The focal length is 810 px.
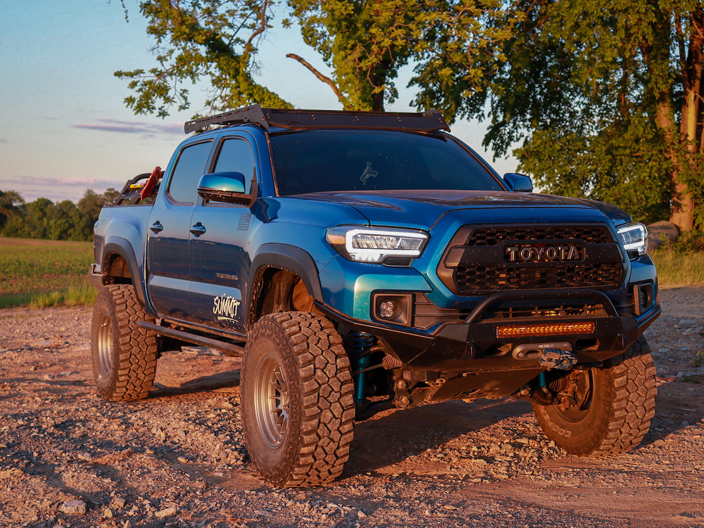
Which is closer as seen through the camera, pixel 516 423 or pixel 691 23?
pixel 516 423

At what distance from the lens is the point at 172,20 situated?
81.2ft

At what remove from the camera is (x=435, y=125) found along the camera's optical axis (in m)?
6.18

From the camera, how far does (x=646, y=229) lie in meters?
4.94

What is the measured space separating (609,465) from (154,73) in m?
23.0

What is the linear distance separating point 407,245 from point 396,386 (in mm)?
945

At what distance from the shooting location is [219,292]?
5.58m

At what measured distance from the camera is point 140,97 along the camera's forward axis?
25477mm

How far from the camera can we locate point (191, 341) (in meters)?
6.26

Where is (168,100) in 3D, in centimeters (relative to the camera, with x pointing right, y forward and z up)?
(-583, 2576, 520)

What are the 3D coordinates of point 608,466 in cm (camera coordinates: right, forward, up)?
(160, 507, -127)

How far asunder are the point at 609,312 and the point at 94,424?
153 inches

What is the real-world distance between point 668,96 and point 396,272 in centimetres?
2156

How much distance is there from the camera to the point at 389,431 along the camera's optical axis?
6.01m

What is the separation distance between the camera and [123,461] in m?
5.13

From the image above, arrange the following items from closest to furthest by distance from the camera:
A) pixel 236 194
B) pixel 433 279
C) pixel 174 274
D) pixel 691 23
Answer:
pixel 433 279 < pixel 236 194 < pixel 174 274 < pixel 691 23

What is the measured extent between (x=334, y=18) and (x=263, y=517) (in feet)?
65.5

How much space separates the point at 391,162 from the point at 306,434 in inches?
84.5

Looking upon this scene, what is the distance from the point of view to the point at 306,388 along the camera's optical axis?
4.28m

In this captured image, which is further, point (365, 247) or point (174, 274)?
point (174, 274)

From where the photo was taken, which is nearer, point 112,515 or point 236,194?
point 112,515

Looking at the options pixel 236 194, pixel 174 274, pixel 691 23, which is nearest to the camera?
pixel 236 194

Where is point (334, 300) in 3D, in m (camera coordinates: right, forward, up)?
(-0.09, 4.21, -0.19)
